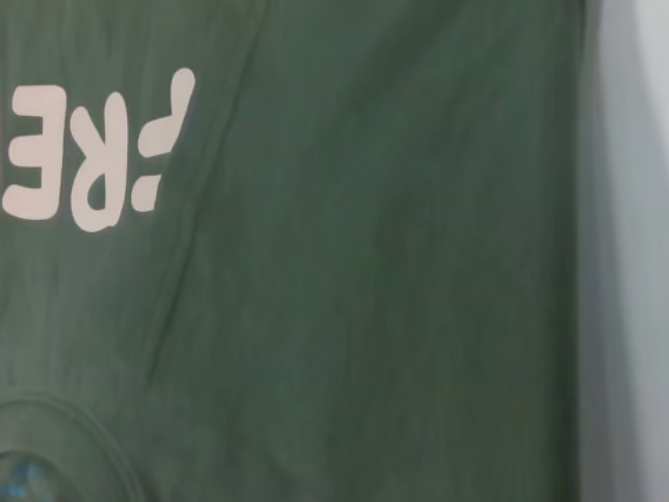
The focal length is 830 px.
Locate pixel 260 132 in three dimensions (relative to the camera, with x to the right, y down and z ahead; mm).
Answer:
(-23, -37, 263)

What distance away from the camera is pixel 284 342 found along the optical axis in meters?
0.26

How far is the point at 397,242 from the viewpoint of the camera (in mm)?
234

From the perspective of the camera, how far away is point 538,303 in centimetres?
21.0

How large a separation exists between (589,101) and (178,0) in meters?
0.15

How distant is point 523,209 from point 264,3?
10.7cm

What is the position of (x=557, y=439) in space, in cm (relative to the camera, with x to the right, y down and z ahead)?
(5.5, 4.7, 20.6)

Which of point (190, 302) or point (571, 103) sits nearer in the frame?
point (571, 103)

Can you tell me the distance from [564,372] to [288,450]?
88 millimetres

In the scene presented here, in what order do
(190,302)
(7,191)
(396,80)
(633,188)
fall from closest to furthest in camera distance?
1. (633,188)
2. (396,80)
3. (190,302)
4. (7,191)

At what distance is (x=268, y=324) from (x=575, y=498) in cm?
10.4

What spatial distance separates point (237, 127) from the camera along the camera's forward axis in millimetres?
270

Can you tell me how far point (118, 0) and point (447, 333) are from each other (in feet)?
0.61

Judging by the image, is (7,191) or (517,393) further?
(7,191)

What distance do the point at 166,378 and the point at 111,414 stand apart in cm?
3.1

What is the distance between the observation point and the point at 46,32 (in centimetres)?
34.5

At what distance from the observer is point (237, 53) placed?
0.889ft

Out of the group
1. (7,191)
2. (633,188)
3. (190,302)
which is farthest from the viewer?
(7,191)

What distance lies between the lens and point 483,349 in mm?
219

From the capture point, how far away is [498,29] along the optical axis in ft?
0.72

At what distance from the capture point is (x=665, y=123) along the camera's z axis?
0.636ft

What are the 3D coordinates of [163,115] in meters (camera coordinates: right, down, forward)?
(-0.060, -0.048, 0.297)
